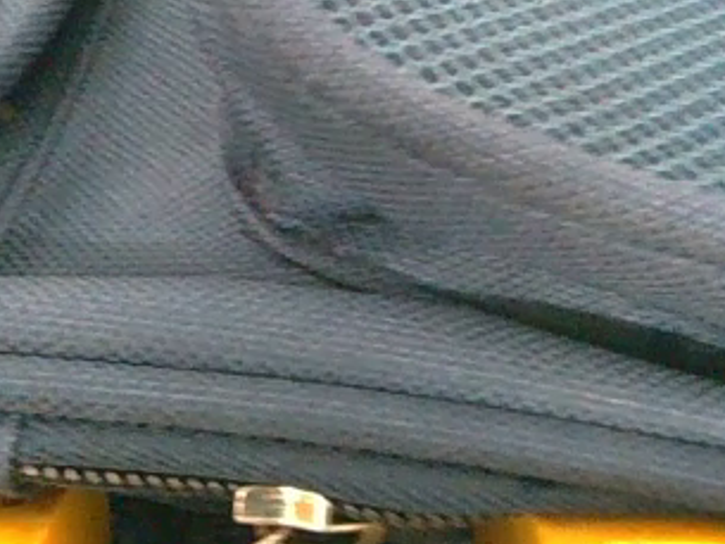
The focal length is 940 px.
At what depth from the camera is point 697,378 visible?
2.94 inches

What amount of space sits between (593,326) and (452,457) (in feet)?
0.047

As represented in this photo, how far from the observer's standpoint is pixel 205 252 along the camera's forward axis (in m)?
0.084

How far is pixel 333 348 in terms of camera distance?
0.071m

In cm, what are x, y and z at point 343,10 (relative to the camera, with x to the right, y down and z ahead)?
(-0.1, -1.8, 6.3)

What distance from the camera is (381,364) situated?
0.233ft

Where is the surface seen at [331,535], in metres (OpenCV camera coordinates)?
(-0.003, 0.022, 0.083)

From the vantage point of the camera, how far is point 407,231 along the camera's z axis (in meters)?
0.070

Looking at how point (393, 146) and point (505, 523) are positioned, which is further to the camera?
point (505, 523)

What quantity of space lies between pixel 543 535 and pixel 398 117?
37 mm

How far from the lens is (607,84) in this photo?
0.221 feet

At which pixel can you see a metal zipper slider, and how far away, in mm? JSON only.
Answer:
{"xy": [300, 504], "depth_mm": 75}

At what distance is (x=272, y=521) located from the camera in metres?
0.075

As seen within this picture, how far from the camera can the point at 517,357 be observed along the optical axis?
0.072m

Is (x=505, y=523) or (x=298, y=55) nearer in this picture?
(x=298, y=55)

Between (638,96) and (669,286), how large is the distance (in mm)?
14
